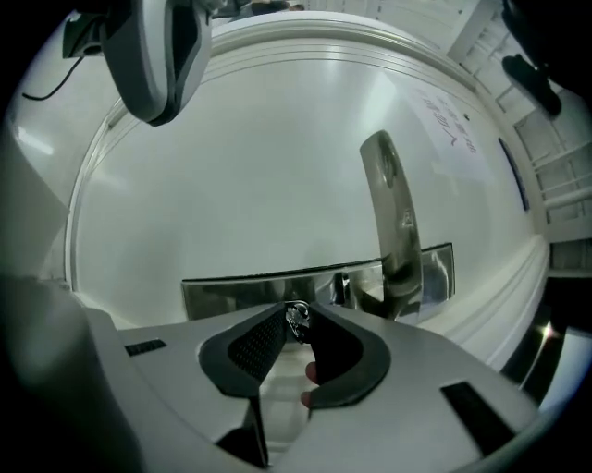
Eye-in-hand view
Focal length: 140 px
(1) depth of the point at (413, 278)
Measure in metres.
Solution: ~0.062m
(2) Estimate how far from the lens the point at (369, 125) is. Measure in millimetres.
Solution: ~152mm
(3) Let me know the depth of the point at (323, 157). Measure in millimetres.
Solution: ~149mm
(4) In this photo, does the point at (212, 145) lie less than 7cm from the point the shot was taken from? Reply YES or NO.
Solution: NO
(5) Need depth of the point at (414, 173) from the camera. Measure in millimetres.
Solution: ~141mm
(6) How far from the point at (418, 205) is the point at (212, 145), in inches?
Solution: ~11.1in
